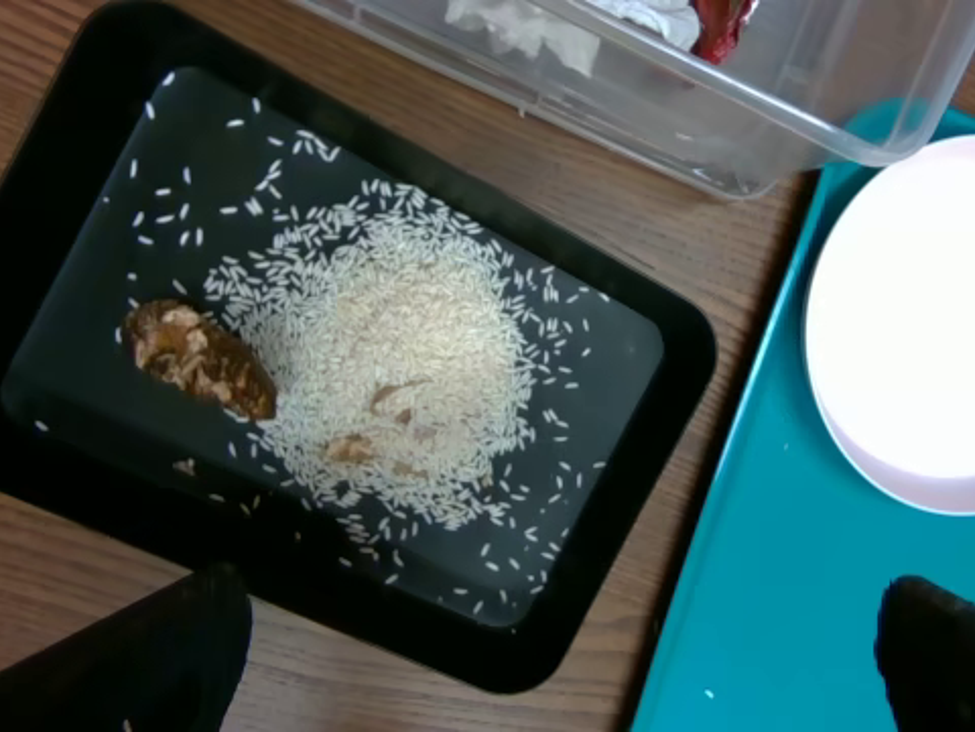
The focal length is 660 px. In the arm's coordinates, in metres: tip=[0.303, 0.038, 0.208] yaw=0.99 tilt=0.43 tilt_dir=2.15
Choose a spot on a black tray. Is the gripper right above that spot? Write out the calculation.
Black tray: at (21, 356)
Going straight down, the gripper lands at: (481, 411)
Error right in the image ≈ -0.188 m
Error up in the image ≈ 0.025 m
Image right, in the arm's axes = (cos(yaw), sin(yaw)) = (cos(0.99), sin(0.99)) = (0.549, 0.836)
Image up, in the arm's axes = (-sin(yaw), cos(yaw)) = (-0.836, 0.549)
Move = error right * image right + error up * image up = -0.188 * (0.549, 0.836) + 0.025 * (-0.836, 0.549) = (-0.124, -0.143) m
Target = tip + move = (0.303, 0.038) + (-0.124, -0.143) = (0.179, -0.105) m
Distance to move = sqrt((-0.124)^2 + (-0.143)^2) = 0.189 m
Lined up (within 0.02 m)? 0.189 >= 0.02, so no
